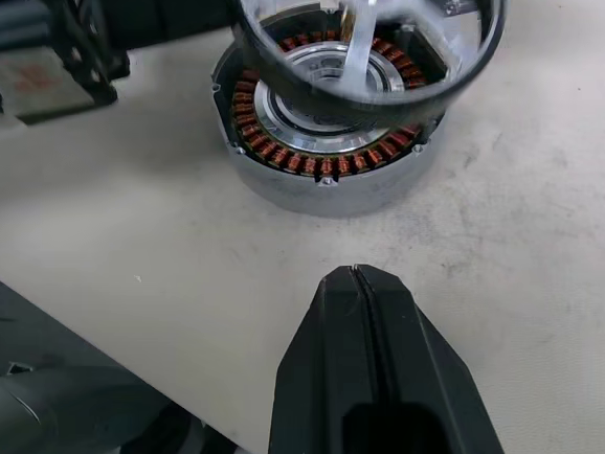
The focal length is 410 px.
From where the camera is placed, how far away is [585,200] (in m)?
0.15

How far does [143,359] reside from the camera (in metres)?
0.14

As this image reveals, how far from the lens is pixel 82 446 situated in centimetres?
34.3

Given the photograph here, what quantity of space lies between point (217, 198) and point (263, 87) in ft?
0.15

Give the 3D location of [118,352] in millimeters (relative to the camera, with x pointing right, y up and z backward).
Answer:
(-65, -44, -144)

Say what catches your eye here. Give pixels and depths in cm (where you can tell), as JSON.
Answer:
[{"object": "spoked rotor", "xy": [367, 28]}, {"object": "motor housing", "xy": [327, 138], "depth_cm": 14.9}]

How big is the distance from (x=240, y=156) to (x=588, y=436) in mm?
141

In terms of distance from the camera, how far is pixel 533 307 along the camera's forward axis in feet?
0.45

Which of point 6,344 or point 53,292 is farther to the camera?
point 6,344

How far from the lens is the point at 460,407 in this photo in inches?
2.35

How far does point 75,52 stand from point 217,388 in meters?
0.11

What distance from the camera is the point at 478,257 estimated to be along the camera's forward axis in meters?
0.15

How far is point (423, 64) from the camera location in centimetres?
15.9

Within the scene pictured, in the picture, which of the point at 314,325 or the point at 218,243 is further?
the point at 218,243

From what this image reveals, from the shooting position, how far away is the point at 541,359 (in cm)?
13.0

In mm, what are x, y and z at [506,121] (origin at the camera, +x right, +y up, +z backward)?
(84, 43, -170)

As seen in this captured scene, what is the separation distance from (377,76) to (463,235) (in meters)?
0.07
